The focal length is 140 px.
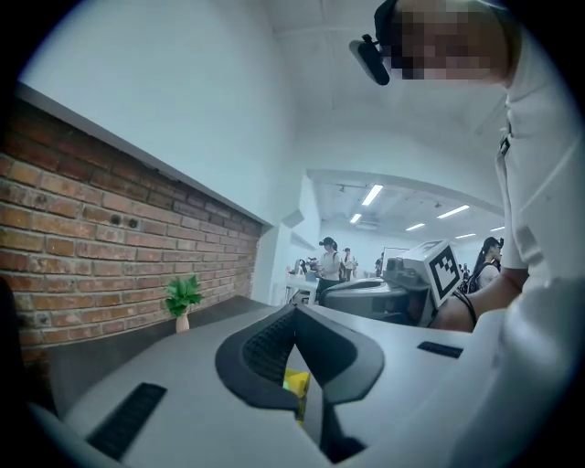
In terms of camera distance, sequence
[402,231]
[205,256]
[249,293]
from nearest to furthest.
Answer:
1. [205,256]
2. [249,293]
3. [402,231]

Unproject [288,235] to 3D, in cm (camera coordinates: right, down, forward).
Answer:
(-5.0, 0.7, 165.7)

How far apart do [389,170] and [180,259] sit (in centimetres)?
200.2

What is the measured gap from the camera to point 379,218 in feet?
16.515

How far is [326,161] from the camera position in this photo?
1456 mm

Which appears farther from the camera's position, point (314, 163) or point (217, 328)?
point (314, 163)

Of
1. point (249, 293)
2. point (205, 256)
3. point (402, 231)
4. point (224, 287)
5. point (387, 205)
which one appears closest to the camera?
point (205, 256)

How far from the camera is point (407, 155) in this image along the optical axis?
48.24 inches

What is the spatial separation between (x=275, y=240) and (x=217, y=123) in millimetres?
1066

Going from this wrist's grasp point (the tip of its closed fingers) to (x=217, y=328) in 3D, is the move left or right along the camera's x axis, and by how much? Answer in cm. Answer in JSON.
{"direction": "left", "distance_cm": 5.3}

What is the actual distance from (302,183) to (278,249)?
73.4 centimetres

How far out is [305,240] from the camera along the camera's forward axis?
3.131 metres

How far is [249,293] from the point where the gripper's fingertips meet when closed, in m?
1.394

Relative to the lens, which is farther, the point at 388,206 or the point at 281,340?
the point at 388,206

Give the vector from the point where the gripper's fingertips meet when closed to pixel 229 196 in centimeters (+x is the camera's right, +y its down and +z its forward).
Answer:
(-36.2, -27.3, 61.0)

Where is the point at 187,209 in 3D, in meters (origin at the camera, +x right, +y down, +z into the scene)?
(-0.544, -0.131, 0.606)

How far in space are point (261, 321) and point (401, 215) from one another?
5789mm

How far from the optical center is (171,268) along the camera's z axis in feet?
1.758

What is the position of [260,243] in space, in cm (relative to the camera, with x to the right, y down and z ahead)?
(-33.6, 9.1, 139.2)

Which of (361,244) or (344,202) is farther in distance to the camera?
(361,244)

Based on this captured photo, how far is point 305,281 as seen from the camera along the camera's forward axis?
2156mm

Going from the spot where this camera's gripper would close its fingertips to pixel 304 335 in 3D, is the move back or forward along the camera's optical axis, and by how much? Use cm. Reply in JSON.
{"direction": "back", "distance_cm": 2.0}

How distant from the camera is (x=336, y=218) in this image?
5325 mm

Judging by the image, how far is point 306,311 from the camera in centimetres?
9.8

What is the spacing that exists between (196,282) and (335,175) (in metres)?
1.668

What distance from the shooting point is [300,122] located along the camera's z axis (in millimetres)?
1630

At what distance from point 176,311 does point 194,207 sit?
524 millimetres
